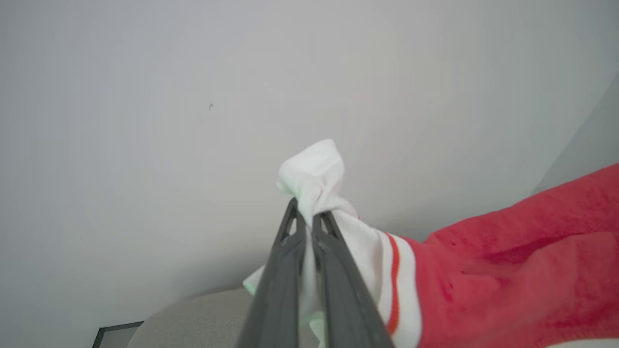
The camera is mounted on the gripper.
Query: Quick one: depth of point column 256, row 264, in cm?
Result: 56.5
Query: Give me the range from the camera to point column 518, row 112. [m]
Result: 0.386
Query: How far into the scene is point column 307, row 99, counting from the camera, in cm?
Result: 34.5
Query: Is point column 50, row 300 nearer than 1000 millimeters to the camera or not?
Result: yes
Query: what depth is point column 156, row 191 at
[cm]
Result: 41.3
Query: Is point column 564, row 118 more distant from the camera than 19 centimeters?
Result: yes
